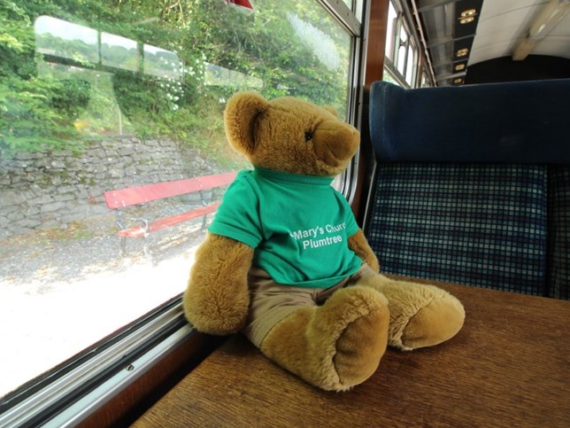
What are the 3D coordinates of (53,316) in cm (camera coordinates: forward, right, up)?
(66, -45, -20)

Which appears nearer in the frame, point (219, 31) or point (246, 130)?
point (246, 130)

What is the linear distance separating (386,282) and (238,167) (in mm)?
628

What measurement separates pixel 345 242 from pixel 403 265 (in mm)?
672

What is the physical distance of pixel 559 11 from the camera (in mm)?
5123

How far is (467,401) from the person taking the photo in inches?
22.1

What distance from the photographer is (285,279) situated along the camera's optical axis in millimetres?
724

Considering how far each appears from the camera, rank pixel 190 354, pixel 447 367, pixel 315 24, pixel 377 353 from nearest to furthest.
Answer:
pixel 377 353, pixel 447 367, pixel 190 354, pixel 315 24

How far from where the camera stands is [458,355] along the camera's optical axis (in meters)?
0.69

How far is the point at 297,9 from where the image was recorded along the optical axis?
4.48 feet

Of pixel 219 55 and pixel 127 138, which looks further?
pixel 219 55

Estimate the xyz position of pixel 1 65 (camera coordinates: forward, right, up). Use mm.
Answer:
(532, -449, 236)

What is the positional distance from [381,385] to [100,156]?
72cm

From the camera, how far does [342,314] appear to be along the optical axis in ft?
1.69

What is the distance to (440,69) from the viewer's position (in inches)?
317

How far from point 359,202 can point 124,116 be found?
4.53 ft

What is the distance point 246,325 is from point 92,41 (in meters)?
0.66

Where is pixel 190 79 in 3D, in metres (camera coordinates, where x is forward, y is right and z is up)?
(0.89, -0.25, 0.37)

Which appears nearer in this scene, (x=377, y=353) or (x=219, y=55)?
(x=377, y=353)

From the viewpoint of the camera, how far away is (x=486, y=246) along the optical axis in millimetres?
1300

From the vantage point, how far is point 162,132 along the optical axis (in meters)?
0.84

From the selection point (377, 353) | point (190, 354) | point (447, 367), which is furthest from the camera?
point (190, 354)

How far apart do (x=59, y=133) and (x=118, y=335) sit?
421mm
